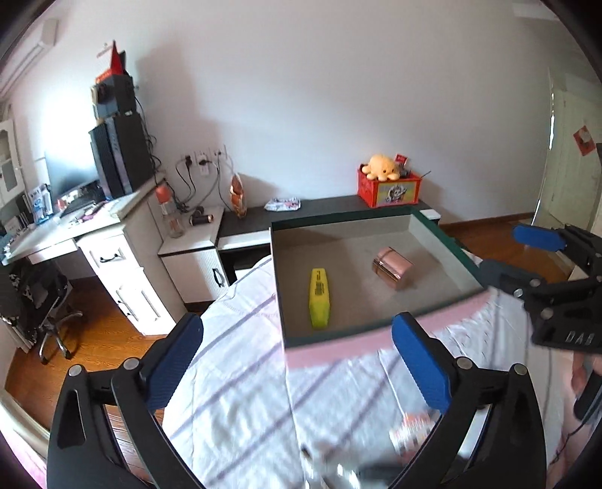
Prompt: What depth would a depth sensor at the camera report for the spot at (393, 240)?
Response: around 41.7 cm

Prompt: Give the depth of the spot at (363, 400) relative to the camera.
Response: around 19.7 cm

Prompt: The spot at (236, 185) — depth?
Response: around 115.5 cm

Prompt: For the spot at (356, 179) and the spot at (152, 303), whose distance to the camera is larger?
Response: the spot at (356, 179)

